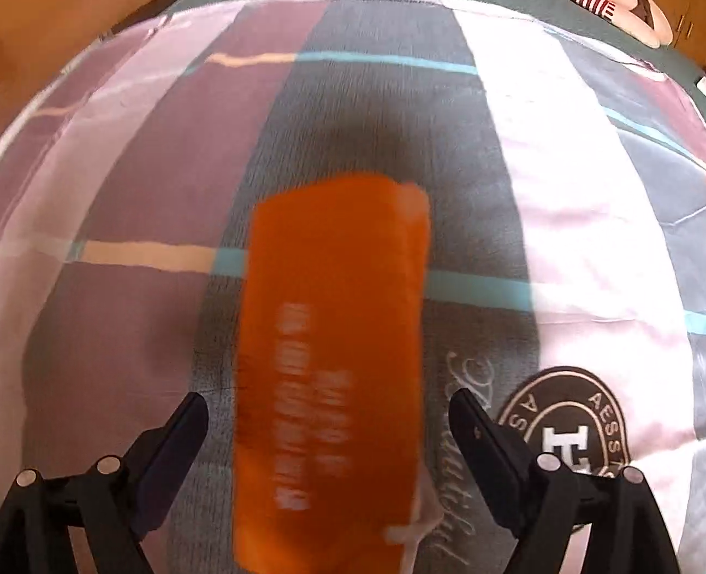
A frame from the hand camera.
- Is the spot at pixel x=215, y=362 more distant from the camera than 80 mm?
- yes
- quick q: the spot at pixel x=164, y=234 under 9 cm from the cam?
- no
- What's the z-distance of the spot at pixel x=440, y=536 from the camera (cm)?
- It's about 10 cm away.
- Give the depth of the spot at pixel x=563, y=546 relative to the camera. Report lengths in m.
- It's 0.04 m away.
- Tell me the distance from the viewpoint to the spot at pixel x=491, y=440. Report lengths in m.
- Around 0.08 m.
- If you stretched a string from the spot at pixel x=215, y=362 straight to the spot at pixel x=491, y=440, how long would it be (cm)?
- Straight line: 11 cm.
